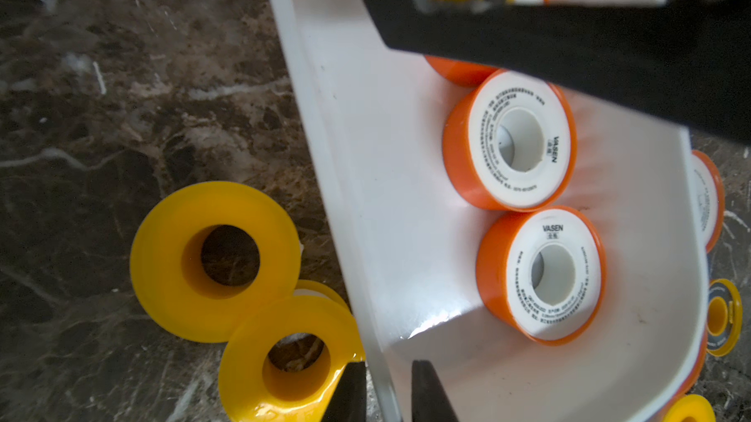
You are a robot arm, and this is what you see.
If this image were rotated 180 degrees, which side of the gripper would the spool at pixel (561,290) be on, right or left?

Left

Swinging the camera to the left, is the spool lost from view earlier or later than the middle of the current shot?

Earlier

